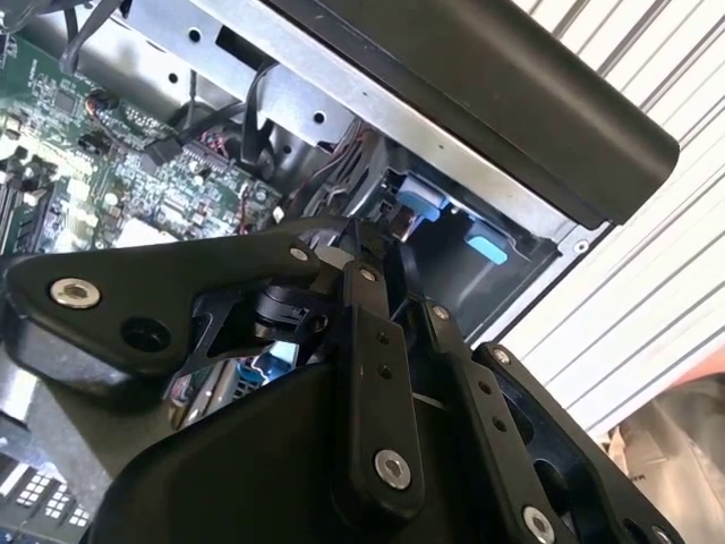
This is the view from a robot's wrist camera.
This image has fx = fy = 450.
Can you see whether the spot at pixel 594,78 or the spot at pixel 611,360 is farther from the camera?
the spot at pixel 611,360
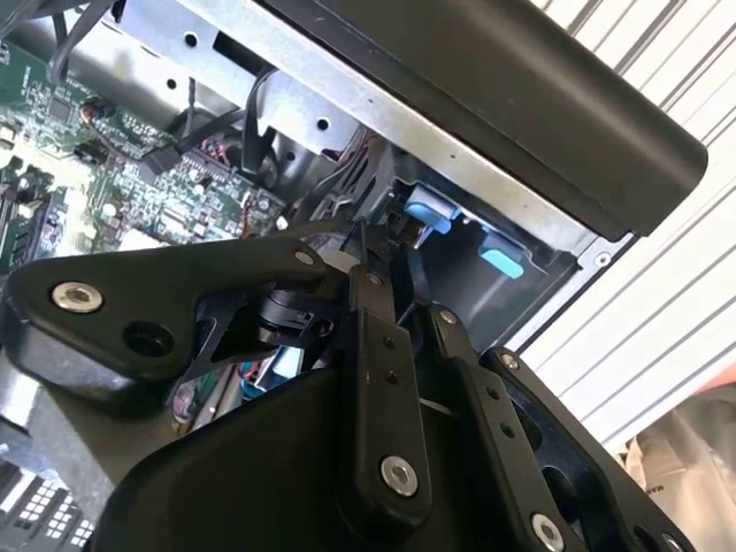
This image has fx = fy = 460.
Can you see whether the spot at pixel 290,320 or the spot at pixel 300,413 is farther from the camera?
the spot at pixel 290,320
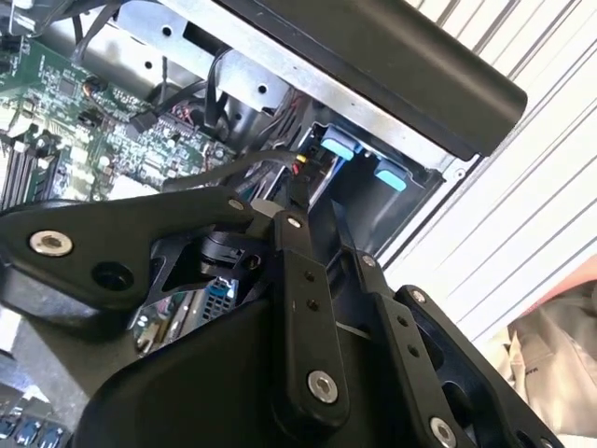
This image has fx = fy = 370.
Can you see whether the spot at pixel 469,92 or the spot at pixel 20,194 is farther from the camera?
the spot at pixel 20,194
